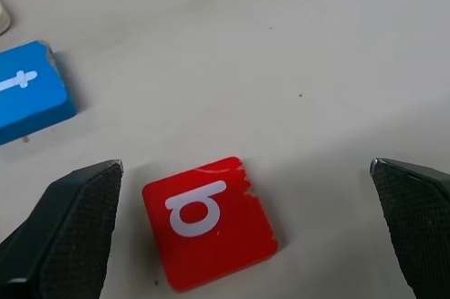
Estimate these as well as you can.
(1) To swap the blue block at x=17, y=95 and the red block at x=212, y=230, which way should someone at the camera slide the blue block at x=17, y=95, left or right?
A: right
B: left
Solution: A
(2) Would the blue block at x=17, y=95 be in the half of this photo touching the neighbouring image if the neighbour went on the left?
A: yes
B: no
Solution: A
